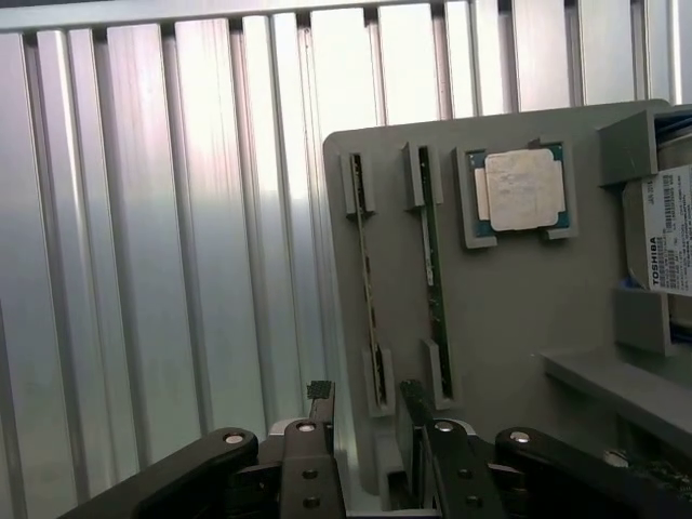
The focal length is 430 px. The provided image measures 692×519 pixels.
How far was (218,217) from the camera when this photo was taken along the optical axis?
0.831 feet

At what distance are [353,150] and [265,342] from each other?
0.408 ft

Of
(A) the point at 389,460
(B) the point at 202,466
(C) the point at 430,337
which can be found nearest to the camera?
(B) the point at 202,466

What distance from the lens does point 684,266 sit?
0.20 meters

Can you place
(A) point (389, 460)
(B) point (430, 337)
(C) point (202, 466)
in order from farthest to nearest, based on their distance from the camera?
(B) point (430, 337)
(A) point (389, 460)
(C) point (202, 466)

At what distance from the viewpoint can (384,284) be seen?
24.7 centimetres

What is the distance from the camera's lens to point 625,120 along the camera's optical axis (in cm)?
22.4

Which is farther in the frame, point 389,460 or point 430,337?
point 430,337

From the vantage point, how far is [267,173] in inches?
9.97

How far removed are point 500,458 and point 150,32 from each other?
280 millimetres

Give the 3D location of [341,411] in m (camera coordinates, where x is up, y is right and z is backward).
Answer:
(-0.089, -0.002, -0.259)

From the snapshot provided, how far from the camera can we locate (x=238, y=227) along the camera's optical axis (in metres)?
0.25

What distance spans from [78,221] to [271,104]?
0.14m

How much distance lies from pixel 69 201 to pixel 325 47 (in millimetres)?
178

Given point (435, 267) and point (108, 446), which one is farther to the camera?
point (108, 446)

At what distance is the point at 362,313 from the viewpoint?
0.811 feet

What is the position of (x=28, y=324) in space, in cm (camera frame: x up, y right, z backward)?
(-3.6, -19.1, -25.4)

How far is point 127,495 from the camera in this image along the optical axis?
3.04 inches

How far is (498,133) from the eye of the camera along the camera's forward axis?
24.5 cm

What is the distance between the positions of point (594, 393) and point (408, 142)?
0.513ft

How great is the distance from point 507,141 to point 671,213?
3.53 inches

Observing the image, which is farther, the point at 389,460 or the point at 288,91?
the point at 288,91

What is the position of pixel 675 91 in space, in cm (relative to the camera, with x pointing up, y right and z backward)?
(10.5, 20.0, -25.5)
